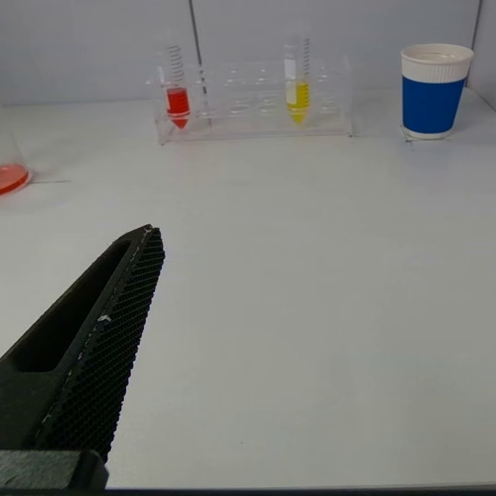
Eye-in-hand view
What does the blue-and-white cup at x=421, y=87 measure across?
Just about 6.3 cm.
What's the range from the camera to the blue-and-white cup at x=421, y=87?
It's 48.6 cm away.
